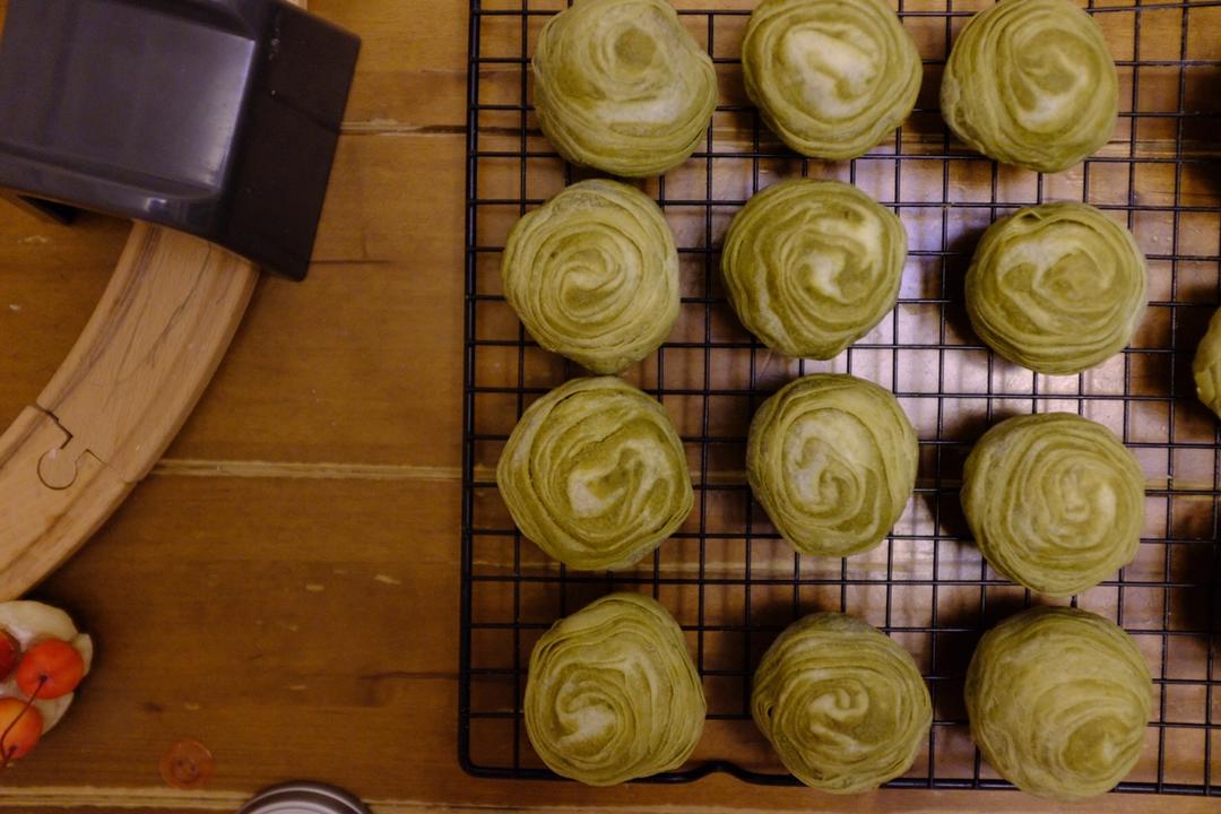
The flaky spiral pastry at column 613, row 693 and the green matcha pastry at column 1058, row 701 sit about 12.7 cm from each other.
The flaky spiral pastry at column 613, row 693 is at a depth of 30.0 cm.
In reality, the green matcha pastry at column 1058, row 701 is 5.7 cm wide.
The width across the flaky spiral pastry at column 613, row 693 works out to 5.6 cm.
